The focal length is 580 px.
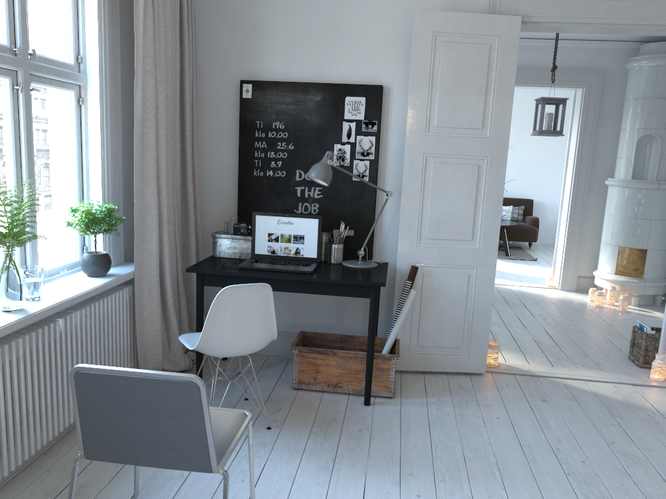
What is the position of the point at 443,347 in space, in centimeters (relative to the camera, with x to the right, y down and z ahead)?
(75, 60, 394)

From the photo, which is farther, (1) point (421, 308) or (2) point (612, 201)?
(2) point (612, 201)

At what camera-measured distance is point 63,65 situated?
115 inches

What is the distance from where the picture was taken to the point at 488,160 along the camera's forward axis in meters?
3.70

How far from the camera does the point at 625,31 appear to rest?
3675 mm

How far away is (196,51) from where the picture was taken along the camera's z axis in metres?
3.79

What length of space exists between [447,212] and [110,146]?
2083 mm

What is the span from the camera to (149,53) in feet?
10.3

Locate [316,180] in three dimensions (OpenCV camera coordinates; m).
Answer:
(-0.10, -0.49, 3.53)

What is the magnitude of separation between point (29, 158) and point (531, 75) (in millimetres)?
5476

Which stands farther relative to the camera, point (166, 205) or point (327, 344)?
point (327, 344)

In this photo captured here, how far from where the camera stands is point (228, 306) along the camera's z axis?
2788 mm

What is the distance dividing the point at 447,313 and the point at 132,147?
2.29 metres

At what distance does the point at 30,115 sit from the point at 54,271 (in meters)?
0.79

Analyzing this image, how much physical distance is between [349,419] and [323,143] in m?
1.79

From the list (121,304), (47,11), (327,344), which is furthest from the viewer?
(327,344)

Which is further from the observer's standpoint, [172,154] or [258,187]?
[258,187]

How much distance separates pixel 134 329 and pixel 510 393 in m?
2.38

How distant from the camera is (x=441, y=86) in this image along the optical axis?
142 inches

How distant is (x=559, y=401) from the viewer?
3.62 metres

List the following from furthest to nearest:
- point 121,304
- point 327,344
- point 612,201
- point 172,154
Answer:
point 612,201 > point 327,344 > point 172,154 > point 121,304

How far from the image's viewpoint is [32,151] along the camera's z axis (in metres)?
2.69

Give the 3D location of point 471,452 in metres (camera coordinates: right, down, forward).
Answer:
(0.70, 0.98, 2.93)
